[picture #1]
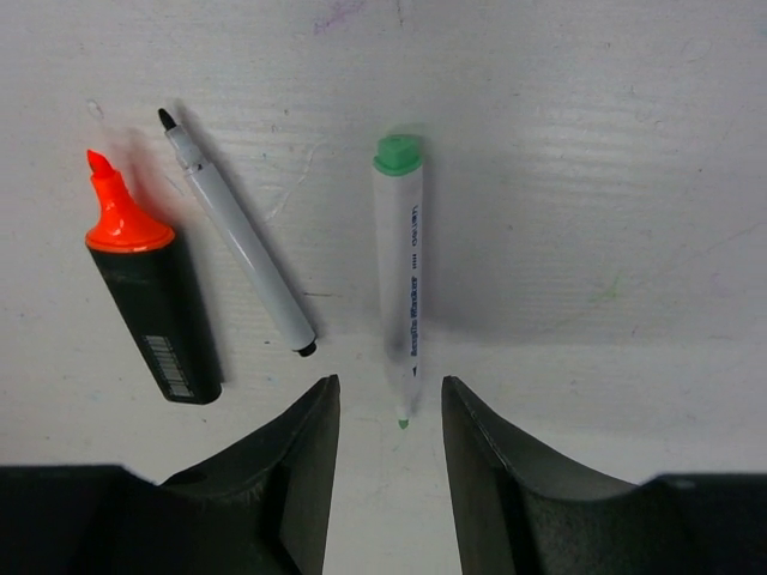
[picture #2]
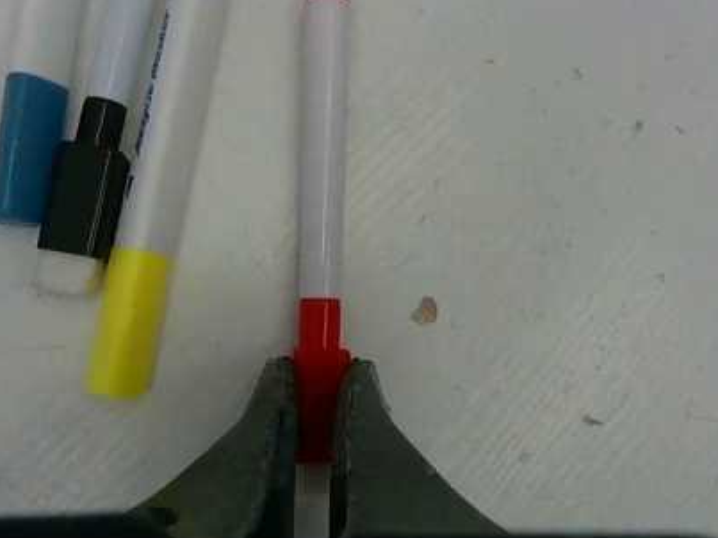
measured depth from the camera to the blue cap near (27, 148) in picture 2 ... 14.0cm
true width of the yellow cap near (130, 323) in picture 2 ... 1.2cm
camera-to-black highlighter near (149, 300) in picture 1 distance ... 14.9cm
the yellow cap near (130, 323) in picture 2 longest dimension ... 3.0cm
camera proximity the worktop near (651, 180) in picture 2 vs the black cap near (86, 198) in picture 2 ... the black cap
